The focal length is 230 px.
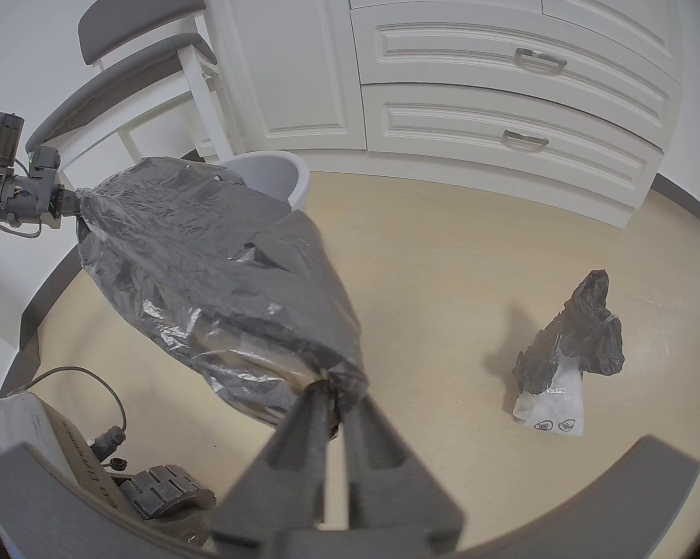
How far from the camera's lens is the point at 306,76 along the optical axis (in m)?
0.453

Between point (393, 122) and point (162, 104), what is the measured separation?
50.1 centimetres

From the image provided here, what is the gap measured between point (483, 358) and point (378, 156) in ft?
1.818

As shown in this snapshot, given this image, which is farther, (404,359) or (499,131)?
(499,131)

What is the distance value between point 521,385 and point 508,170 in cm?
50.3

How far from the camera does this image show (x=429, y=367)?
30.2 cm

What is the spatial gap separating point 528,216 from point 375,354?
0.502 metres

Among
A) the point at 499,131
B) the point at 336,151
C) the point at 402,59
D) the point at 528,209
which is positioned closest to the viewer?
the point at 402,59

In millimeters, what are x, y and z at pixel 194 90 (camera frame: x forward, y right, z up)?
(232, -236, 290)

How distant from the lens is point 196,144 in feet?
2.463

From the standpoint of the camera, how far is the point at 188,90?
0.227 meters

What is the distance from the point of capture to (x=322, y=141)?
0.605 metres

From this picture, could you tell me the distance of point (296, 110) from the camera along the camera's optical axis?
0.543m

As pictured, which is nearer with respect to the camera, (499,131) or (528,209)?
(499,131)

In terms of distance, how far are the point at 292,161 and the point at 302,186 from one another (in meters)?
0.069

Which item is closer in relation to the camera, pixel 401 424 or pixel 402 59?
pixel 401 424

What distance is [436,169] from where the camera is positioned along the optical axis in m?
0.554

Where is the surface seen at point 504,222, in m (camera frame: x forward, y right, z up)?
(0.463, 0.360, 0.125)

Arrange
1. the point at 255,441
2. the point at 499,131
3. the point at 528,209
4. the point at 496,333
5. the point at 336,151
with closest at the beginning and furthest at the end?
the point at 255,441 → the point at 496,333 → the point at 499,131 → the point at 528,209 → the point at 336,151

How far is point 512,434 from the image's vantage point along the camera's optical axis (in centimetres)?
22.7

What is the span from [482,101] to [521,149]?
14.6 centimetres

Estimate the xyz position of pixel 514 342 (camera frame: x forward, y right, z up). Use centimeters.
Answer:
(30.2, 25.2, -9.8)

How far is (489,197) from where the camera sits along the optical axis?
52.8 centimetres
